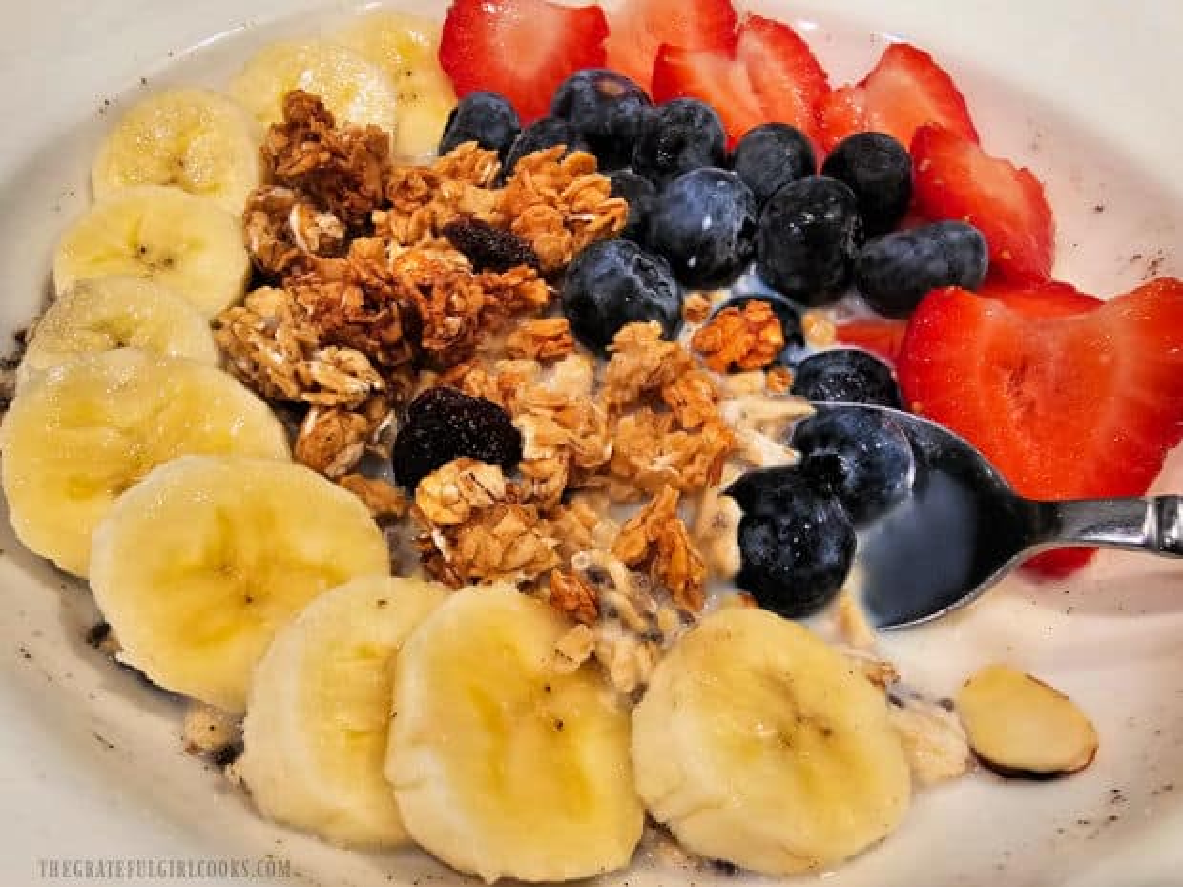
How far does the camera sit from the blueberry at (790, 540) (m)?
Its depth is about 0.167 meters.
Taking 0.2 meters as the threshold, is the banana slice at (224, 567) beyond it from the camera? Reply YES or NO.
NO
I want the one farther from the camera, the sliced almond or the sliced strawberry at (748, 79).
Looks like the sliced strawberry.
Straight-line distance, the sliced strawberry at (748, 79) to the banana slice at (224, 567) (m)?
Somewhere around 0.102 meters.
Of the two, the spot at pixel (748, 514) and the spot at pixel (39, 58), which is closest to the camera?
The spot at pixel (748, 514), I think.
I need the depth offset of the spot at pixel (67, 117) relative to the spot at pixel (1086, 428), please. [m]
Estimated 0.027 meters.
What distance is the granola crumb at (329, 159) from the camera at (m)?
Looks like 0.193 meters.
